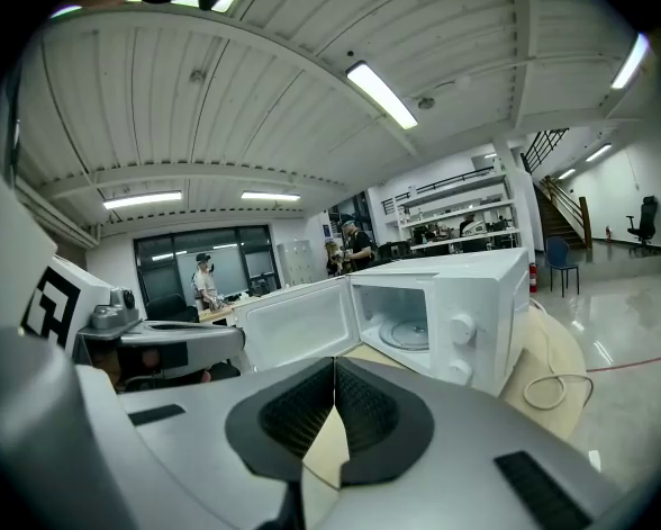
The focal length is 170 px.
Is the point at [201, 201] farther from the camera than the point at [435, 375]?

Yes.

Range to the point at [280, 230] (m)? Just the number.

4.71

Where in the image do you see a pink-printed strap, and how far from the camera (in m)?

No pink-printed strap in view.

